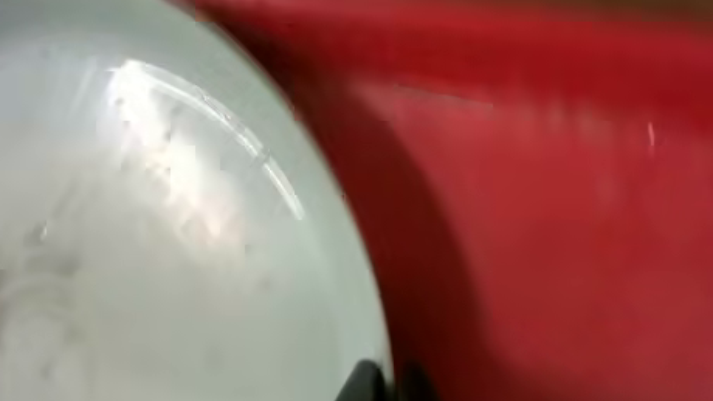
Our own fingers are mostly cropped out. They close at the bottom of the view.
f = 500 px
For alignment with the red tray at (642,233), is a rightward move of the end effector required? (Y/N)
Y

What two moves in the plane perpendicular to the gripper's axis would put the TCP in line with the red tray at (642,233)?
right by 49 millimetres; up by 25 millimetres

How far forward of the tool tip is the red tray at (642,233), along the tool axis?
14 millimetres

